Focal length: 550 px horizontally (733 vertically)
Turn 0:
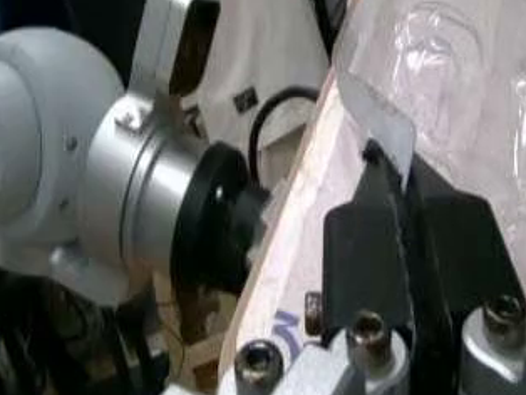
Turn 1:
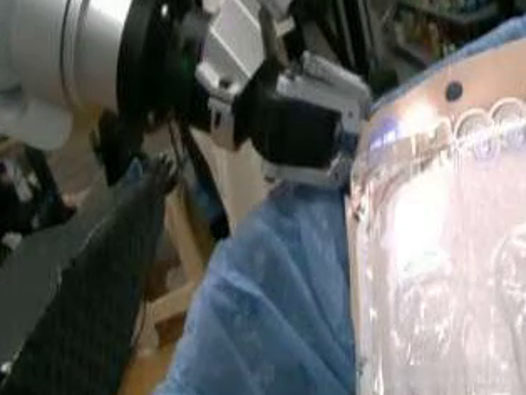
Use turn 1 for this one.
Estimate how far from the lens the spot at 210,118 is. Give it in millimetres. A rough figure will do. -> That's 272 millimetres.
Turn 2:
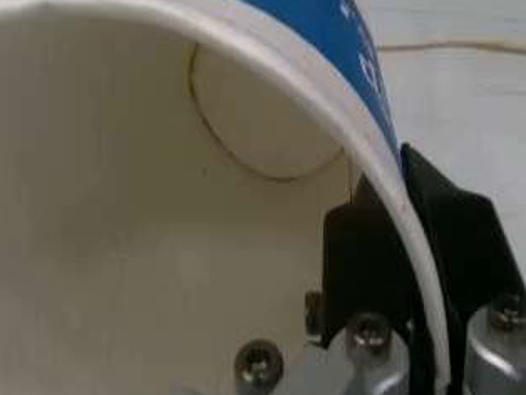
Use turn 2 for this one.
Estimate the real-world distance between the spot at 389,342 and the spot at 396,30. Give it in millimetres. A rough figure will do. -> Best guess: 185 millimetres.
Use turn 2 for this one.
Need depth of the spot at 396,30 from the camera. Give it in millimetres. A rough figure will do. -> I'd estimate 249 millimetres.
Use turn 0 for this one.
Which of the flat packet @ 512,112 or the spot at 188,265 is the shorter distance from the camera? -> The flat packet @ 512,112 is closer to the camera.
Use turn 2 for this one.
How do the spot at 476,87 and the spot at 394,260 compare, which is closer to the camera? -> Pretty sure it's the spot at 394,260.
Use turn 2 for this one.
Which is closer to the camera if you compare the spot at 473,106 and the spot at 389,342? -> the spot at 389,342
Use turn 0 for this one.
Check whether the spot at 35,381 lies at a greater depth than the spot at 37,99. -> Yes
